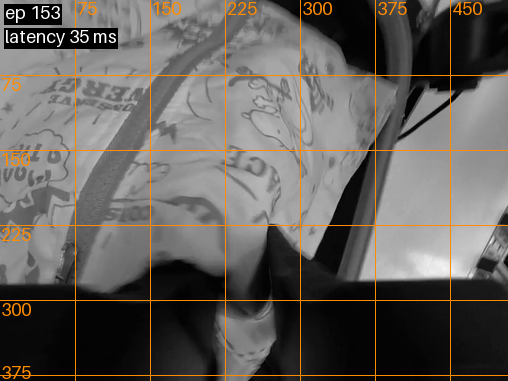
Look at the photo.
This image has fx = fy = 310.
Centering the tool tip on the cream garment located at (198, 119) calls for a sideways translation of 2 cm left.
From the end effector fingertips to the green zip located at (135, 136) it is 7 cm.
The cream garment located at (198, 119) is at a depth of 15 cm.
